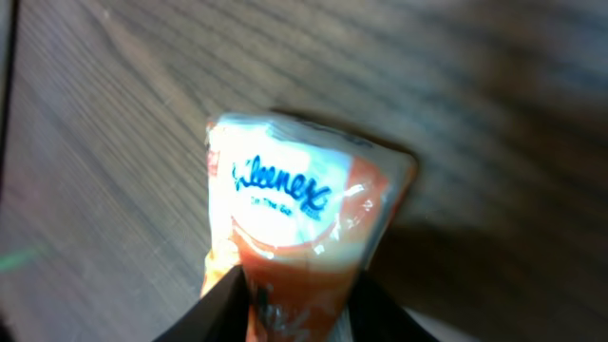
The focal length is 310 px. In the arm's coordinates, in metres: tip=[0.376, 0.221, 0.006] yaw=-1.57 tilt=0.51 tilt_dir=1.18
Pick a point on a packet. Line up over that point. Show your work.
Packet: pixel (309, 184)
Where the gripper would land: (300, 282)
Gap right in the picture ~ 0.007 m
Gap up in the picture ~ 0.035 m
Picture right, in the arm's axes = (cos(yaw), sin(yaw)) = (cos(-1.57), sin(-1.57)) = (0.001, -1.000)
Picture up, in the arm's axes = (-sin(yaw), cos(yaw)) = (1.000, 0.001)
Move = gap right * picture right + gap up * picture up = 0.007 * (0.001, -1.000) + 0.035 * (1.000, 0.001) = (0.035, -0.007) m
Target = tip + move = (0.376, 0.221) + (0.035, -0.007) = (0.411, 0.214) m
Length of the move = sqrt(0.035**2 + (-0.007)**2) = 0.036 m
Lined up before moving (within 0.02 m)? 0.036 >= 0.02, so no
